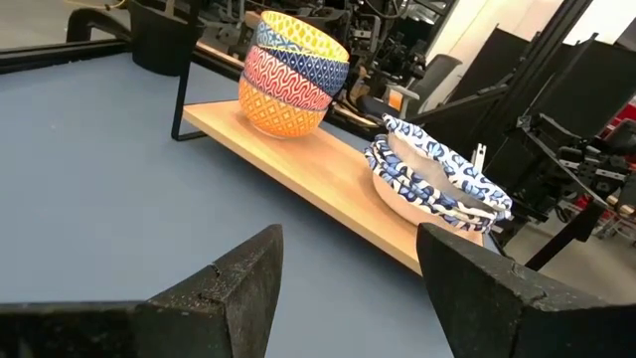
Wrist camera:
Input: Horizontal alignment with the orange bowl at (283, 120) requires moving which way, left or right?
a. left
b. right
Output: a
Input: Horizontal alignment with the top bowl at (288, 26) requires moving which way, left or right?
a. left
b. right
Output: a
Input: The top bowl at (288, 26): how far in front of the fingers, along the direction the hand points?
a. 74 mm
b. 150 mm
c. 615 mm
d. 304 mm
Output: d
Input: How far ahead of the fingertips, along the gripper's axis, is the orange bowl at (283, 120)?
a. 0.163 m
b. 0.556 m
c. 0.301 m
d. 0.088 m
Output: c
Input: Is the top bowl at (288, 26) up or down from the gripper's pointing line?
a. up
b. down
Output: a
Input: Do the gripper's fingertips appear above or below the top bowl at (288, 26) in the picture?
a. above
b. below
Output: b
